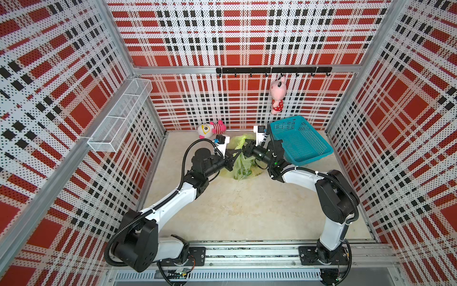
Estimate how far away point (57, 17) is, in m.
0.554
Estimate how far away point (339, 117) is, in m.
1.133
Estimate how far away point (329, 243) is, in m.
0.620
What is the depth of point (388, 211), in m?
0.783
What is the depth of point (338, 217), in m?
0.489
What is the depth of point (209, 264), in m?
0.730
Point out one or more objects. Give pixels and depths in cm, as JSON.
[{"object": "black hook rail", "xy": [311, 70], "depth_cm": 89.4}, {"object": "pink striped plush toy", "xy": [218, 129], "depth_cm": 116.6}, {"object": "white wire mesh shelf", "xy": [108, 137], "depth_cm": 69.5}, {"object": "pink hanging plush toy", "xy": [277, 89], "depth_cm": 92.1}]
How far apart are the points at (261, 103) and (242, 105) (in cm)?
12.1
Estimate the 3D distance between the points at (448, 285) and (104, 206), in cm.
126.7
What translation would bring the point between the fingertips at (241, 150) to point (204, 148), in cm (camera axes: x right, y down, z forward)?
-13.5, -0.9, -13.3
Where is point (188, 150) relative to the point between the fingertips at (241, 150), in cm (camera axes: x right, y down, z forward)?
-21.2, -0.3, -7.0
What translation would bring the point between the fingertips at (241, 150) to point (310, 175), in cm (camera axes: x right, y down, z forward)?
22.5, 7.7, -19.0
